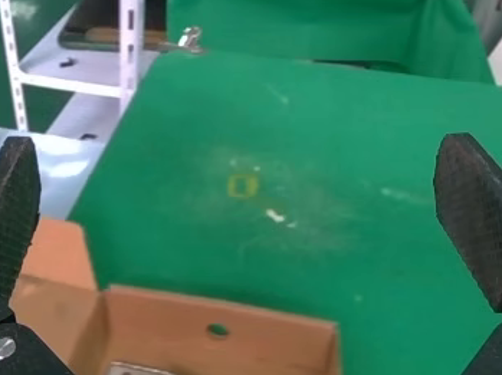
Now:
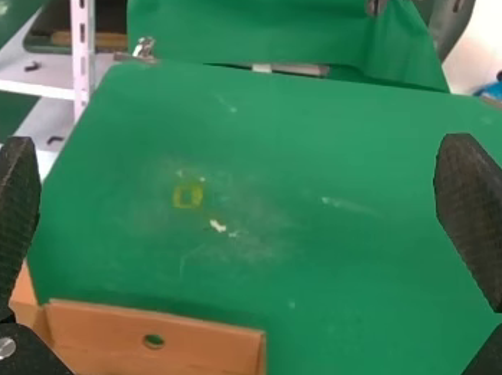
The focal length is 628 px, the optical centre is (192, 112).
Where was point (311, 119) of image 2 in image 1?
[366, 110]
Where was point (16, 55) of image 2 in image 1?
[51, 51]
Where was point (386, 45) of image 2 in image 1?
[432, 41]
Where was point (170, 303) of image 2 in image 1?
[230, 294]
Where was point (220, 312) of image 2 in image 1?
[283, 304]
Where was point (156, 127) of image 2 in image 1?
[206, 115]
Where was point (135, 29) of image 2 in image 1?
[176, 23]
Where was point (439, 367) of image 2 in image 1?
out of view
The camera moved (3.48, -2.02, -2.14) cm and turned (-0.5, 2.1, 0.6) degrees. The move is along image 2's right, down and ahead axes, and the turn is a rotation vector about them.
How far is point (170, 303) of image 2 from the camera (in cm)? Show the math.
Same point in image 1: (230, 294)
Lens distortion: small
With the camera's turn undone = (230, 294) rotated by (0.5, -2.1, -0.6) degrees = (209, 288)
Shift in x = 209 - 170 = 39 px
Pixels from centre = 209 - 192 = 17 px
Depth = (focal length * move right - pixels from centre * move ahead) / shift = (628 * 3.48 - 17 * (-2.14)) / 39 = (2185.44 - (-36.38)) / 39 = 2221.82 / 39 = 57.0 cm
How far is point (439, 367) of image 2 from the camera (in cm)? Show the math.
Same point in image 1: out of view, so can't triangulate
Estimated depth ≈ 52.3 cm
